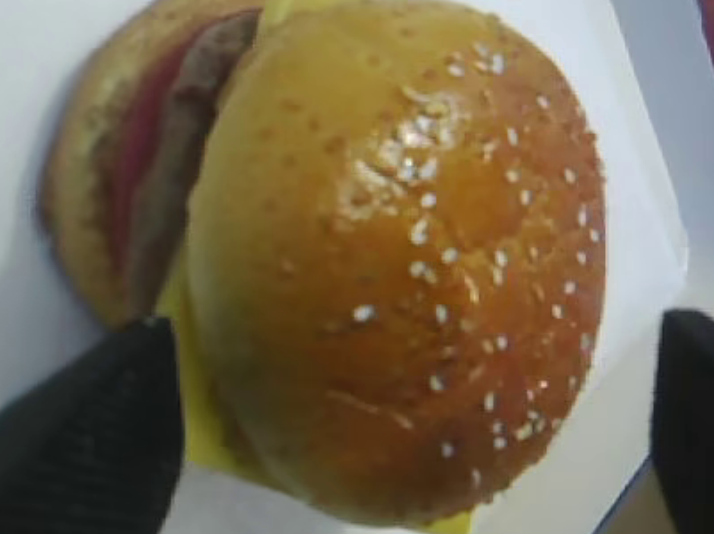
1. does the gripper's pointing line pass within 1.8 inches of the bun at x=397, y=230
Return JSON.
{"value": true}
